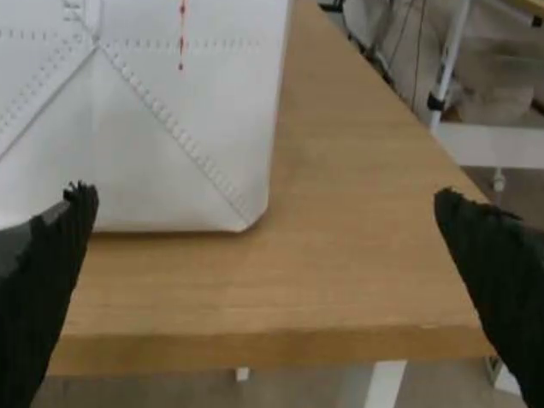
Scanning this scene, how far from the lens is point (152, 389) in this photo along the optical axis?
1082 millimetres

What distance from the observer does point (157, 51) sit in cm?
20.5

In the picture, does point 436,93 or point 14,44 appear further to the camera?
point 436,93

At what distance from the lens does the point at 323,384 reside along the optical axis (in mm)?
1212

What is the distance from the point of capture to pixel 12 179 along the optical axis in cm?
21.6

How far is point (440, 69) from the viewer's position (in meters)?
1.402

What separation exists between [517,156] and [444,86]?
0.522 meters

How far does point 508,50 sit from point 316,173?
1.567 metres

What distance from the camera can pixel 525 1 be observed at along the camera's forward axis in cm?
103.1

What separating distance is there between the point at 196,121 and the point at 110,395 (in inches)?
38.78

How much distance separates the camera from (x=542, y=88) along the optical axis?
190.7cm

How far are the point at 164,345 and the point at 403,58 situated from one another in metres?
1.617

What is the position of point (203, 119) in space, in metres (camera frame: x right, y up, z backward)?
(-0.039, 0.036, -0.230)

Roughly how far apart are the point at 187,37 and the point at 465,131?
1.630m

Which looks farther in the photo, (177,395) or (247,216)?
(177,395)

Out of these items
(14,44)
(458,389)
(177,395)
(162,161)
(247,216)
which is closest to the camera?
(14,44)

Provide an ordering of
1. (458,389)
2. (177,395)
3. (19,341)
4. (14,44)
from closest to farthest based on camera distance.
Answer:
(19,341)
(14,44)
(177,395)
(458,389)

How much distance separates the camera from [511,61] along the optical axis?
1.641 m

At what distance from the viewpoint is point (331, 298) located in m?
0.268

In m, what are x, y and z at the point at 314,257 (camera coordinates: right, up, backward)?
(0.029, -0.027, -0.292)

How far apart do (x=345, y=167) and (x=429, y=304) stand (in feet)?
0.419

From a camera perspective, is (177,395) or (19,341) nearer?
(19,341)

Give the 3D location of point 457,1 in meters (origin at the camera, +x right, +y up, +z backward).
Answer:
(0.557, 0.460, -1.301)
